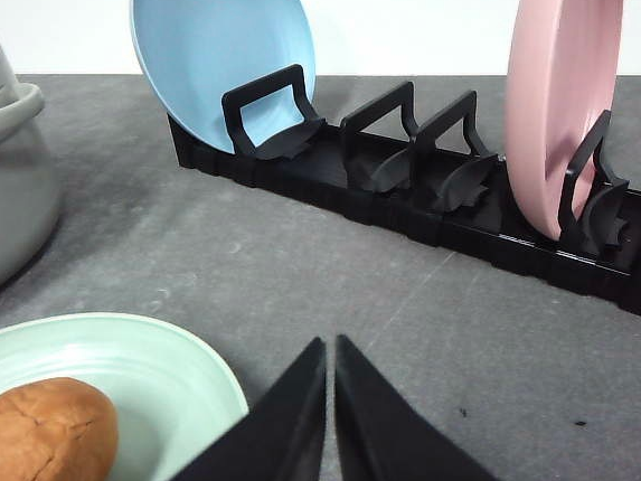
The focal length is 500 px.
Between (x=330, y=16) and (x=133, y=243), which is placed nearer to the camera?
(x=133, y=243)

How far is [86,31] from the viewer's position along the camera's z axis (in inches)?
29.72

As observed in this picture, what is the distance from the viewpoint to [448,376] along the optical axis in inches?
10.49

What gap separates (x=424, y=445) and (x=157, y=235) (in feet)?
1.143

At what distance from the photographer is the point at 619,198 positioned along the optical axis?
14.18 inches

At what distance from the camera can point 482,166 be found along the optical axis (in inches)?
15.93

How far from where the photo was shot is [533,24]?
9.31 inches

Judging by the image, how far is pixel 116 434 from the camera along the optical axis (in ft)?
0.727

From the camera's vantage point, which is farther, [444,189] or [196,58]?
[196,58]

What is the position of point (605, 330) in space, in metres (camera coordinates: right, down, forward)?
(0.162, 0.051, 0.287)

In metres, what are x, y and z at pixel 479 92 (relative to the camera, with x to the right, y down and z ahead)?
(0.195, -0.182, 0.617)

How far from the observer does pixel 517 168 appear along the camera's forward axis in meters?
0.267

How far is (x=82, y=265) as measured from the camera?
36.6 cm

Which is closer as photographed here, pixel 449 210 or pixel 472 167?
pixel 449 210

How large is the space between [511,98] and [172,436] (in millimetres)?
231

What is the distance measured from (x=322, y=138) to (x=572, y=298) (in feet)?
0.942

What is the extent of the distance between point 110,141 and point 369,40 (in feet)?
1.167

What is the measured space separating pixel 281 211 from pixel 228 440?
1.112 feet

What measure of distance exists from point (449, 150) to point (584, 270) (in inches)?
6.94

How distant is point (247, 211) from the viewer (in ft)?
1.365

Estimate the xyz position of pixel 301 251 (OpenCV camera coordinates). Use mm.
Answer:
(-14, 8, 366)

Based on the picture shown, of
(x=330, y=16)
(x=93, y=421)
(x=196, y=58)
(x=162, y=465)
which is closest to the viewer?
(x=93, y=421)

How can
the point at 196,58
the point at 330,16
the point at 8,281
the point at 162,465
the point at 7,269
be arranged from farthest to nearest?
the point at 330,16, the point at 196,58, the point at 8,281, the point at 7,269, the point at 162,465
